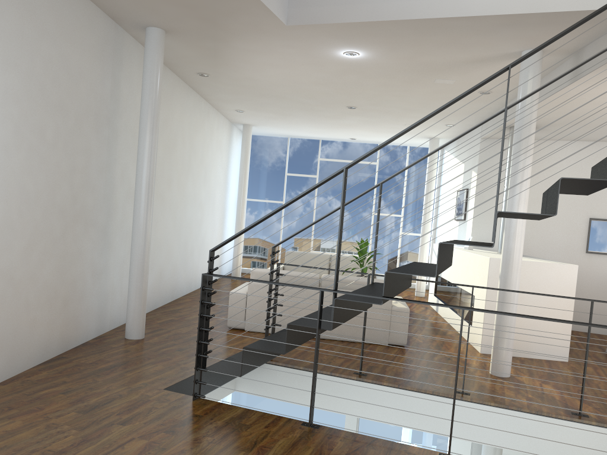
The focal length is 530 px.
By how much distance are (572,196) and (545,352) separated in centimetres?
238

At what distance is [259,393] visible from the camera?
12.6ft

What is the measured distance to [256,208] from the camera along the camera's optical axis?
9.17 metres

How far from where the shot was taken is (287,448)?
2.41m

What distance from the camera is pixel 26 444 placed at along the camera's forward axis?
2.24 meters

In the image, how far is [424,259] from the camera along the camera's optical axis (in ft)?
26.1

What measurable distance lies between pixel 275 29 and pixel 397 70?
4.20ft

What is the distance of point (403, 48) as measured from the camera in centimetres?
401

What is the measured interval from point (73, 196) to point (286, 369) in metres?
1.90

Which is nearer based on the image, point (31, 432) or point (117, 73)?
point (31, 432)

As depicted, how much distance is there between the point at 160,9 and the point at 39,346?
238cm

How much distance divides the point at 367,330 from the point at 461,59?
237cm

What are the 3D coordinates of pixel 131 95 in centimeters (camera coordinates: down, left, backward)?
(-121, 142, -434)

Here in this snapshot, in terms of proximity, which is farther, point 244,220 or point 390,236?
point 390,236

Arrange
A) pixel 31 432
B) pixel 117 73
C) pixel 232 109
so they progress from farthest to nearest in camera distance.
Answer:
pixel 232 109 > pixel 117 73 > pixel 31 432

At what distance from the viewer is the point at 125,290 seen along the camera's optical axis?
4579mm

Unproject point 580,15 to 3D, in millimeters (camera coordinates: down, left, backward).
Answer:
(-1355, -1656, -3147)

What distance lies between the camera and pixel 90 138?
373cm

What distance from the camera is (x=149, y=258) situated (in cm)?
413

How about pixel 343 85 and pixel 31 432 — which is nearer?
pixel 31 432

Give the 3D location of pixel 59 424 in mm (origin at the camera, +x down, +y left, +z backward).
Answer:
(859, 1143, -2463)

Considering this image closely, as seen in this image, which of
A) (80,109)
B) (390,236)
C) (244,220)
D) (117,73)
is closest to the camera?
(80,109)

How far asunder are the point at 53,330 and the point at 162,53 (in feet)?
7.17
